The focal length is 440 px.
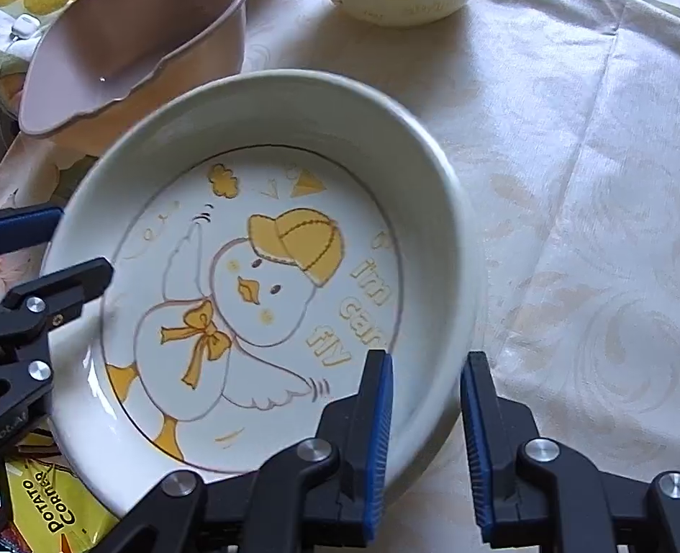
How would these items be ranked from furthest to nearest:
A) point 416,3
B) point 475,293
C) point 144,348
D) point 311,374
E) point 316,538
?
point 416,3 → point 144,348 → point 311,374 → point 475,293 → point 316,538

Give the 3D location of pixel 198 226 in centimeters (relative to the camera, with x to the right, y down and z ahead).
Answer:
(-6.1, -2.0, 18.2)

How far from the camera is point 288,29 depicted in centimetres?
24.1

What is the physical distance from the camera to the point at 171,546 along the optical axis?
60 mm

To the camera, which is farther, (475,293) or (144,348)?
(144,348)

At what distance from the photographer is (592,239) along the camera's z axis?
16.3 cm

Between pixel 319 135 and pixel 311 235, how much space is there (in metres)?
0.040

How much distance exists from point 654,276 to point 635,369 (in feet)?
0.136

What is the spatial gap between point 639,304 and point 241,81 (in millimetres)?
188

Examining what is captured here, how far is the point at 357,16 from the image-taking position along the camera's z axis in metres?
0.219

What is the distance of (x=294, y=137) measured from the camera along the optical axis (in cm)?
17.4

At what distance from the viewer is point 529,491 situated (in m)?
0.069

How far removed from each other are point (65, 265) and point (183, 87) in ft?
0.319

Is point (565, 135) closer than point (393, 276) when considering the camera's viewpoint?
No

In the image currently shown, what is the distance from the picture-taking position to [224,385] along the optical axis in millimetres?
158

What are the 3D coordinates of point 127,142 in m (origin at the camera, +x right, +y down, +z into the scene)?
(-0.098, -0.057, 0.177)

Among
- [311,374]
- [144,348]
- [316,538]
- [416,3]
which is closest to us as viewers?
[316,538]

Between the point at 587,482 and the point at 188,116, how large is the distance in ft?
0.628

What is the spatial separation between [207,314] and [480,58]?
7.22 inches

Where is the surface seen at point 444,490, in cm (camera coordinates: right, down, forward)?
(3.4, 7.7, 14.2)

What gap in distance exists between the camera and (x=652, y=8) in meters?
0.189

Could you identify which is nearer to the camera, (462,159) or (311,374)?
(311,374)

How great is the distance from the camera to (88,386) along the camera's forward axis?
0.161 m
